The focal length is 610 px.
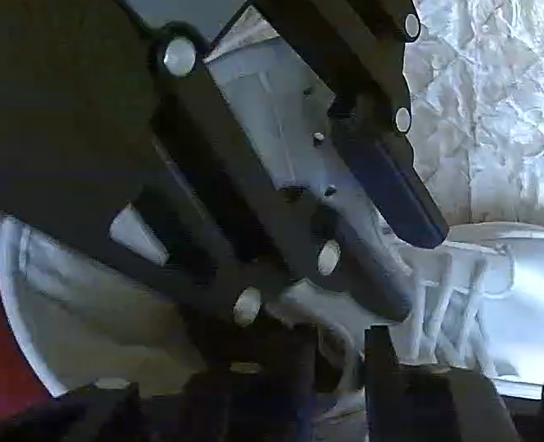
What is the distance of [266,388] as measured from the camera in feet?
0.32

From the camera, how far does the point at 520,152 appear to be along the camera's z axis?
365 millimetres

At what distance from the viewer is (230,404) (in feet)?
0.29

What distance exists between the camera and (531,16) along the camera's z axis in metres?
0.39

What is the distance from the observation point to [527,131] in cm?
36.9

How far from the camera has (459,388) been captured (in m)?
0.09
